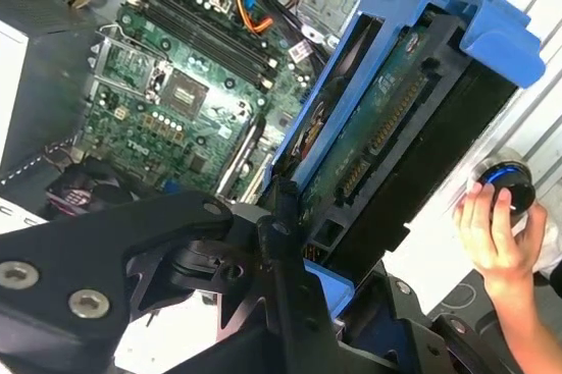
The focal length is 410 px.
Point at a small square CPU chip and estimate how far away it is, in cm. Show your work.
Location: (185, 94)
Edges: (166, 85), (202, 104)
Span in pixels = √((202 - 166)² + (104 - 85)²) = 41 px
Actual span ≈ 4.3 cm
Depth = focal length × actual span / span in pixels = 410 × 4.3 / 41 = 43.0 cm
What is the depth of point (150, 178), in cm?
49.5
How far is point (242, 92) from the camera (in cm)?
44.0
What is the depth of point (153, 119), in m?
0.45
